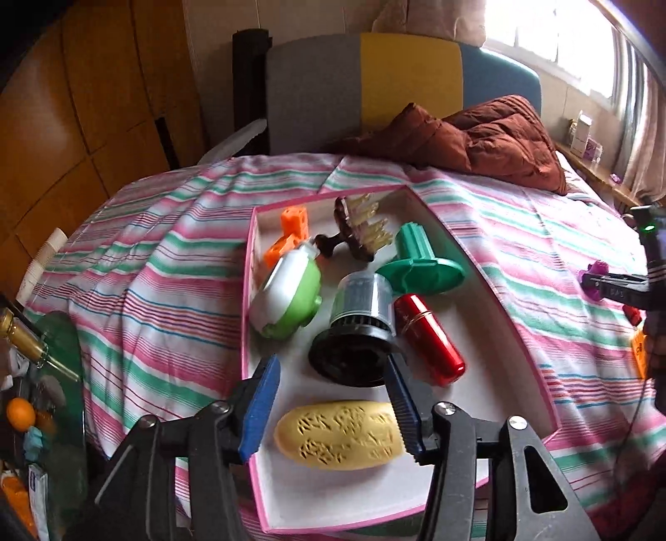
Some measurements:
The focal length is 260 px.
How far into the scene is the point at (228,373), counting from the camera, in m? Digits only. 0.180
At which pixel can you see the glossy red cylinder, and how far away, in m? (429,339), 0.155 m
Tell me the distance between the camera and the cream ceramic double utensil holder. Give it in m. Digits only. Not found.
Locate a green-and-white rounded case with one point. (287,298)
